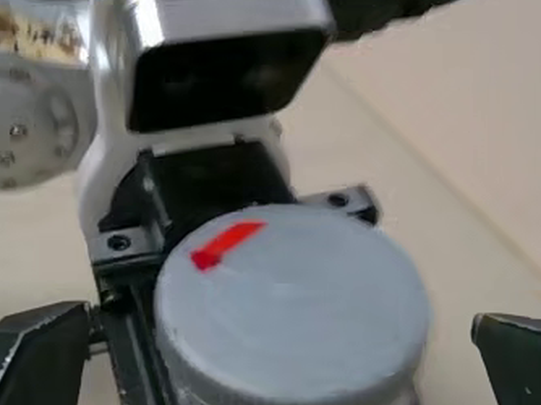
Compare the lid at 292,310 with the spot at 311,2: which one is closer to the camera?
Of the spot at 311,2 and the lid at 292,310, the one nearer the lens is the lid at 292,310.

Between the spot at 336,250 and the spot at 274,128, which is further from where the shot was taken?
Of the two, the spot at 274,128 and the spot at 336,250, the farther is the spot at 274,128.

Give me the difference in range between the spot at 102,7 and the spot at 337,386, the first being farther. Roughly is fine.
The spot at 102,7 is farther from the camera than the spot at 337,386 by 4 cm.

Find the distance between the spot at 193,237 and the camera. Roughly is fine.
From the lens, the spot at 193,237 is about 12 cm away.

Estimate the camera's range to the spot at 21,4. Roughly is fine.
The depth of the spot at 21,4 is 20 cm.

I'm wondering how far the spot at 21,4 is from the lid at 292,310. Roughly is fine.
Measured in 3D, the distance from the lid at 292,310 to the spot at 21,4 is 15 cm.

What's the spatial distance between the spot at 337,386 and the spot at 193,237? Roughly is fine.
The distance separating the spot at 337,386 and the spot at 193,237 is roughly 4 cm.

